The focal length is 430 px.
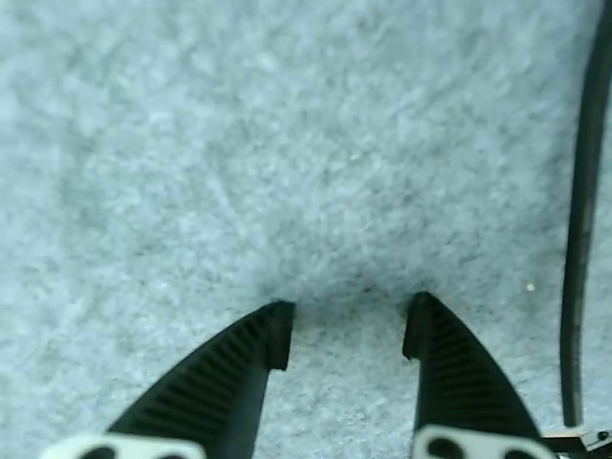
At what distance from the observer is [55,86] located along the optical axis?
7.0cm

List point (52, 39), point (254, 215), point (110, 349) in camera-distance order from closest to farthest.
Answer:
point (52, 39)
point (254, 215)
point (110, 349)

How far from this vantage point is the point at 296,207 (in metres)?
0.092

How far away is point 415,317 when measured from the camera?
0.108 metres

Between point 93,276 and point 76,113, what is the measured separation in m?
0.041

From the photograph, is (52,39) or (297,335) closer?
(52,39)

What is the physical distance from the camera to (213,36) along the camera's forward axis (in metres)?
0.068

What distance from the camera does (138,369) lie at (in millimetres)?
124

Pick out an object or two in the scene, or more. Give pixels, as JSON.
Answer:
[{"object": "black cable", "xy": [582, 210]}]

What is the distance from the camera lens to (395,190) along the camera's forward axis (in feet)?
0.302

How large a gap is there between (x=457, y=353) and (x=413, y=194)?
0.037 m

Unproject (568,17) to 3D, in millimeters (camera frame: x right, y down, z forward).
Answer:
(43, -36, 72)

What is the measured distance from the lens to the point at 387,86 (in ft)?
0.252

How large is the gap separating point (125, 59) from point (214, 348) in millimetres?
61

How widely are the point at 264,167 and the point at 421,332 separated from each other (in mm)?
55

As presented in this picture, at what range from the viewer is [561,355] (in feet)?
0.361

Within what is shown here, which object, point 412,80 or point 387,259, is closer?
point 412,80

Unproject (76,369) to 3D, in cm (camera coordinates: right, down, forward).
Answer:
(-6.6, 3.9, 12.0)
